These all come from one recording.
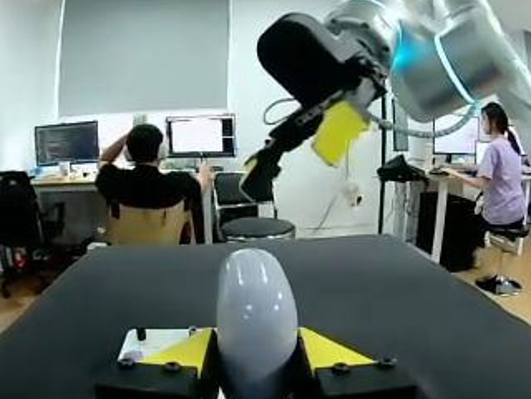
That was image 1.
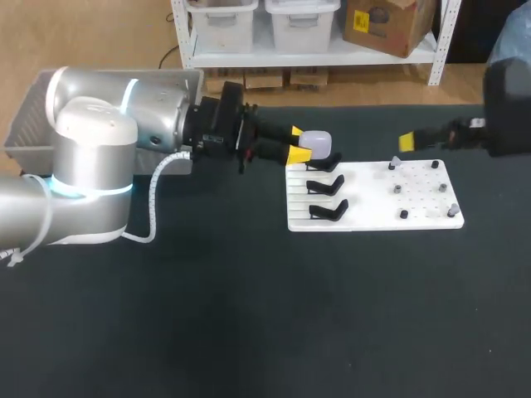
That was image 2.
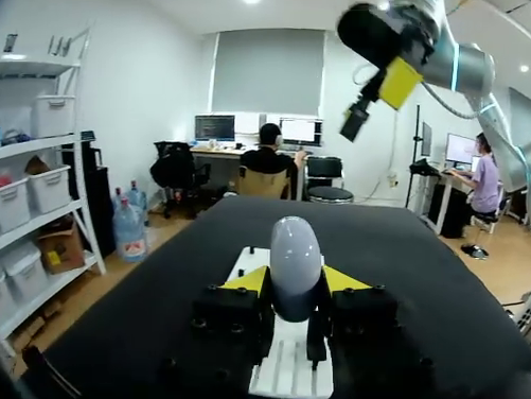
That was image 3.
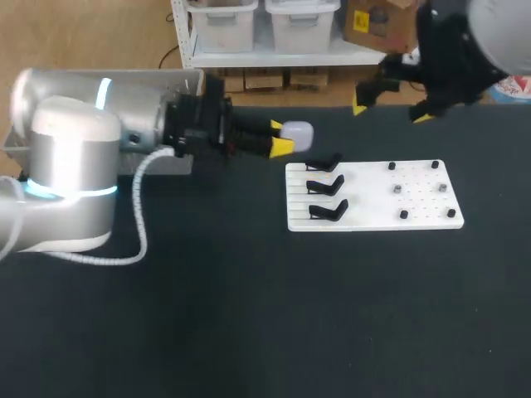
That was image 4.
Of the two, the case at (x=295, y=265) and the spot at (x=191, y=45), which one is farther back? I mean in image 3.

The spot at (x=191, y=45)

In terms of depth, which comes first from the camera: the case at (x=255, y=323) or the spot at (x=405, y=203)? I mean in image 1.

The case at (x=255, y=323)

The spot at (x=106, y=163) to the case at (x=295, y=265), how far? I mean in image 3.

2.25 m

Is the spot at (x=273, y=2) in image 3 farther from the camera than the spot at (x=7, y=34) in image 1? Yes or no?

No

